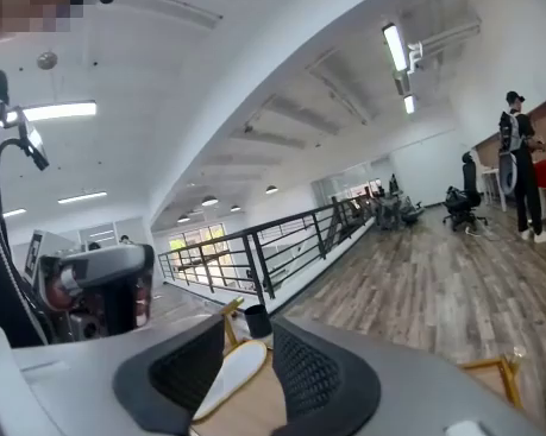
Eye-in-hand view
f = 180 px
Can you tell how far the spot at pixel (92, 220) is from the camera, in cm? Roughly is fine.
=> Around 357 cm
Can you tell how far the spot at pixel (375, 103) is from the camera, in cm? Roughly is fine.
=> Around 447 cm
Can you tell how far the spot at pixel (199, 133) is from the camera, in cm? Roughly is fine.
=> Around 212 cm
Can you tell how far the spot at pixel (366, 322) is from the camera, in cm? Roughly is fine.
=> Around 129 cm
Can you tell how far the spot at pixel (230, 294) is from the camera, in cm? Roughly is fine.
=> Around 247 cm
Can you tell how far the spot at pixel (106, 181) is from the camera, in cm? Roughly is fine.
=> Around 392 cm
